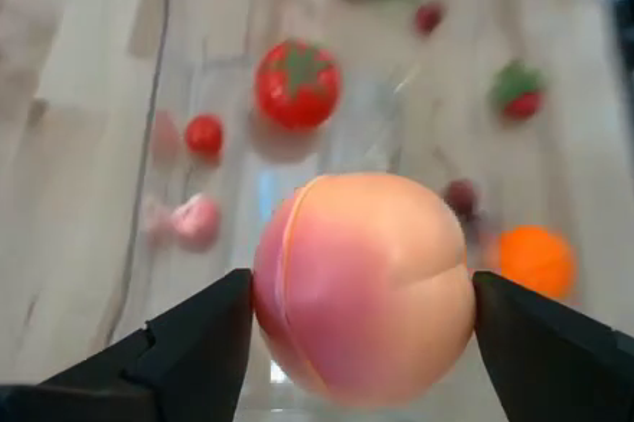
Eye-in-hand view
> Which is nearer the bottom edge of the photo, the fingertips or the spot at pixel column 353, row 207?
The fingertips are closer to the bottom edge than the spot at pixel column 353, row 207.
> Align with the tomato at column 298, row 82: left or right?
From the hand's current position, the tomato at column 298, row 82 is to the left.
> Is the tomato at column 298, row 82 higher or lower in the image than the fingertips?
In the image, the tomato at column 298, row 82 appears higher than the fingertips.
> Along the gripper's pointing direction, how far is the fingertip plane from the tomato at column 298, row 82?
In the gripper's forward direction, the gap from the tips to the tomato at column 298, row 82 measures 18.7 centimeters.
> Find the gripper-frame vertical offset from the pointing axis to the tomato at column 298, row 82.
The TCP, moving up or down in the gripper's frame to center on the tomato at column 298, row 82, needs to go 3.1 centimeters up.
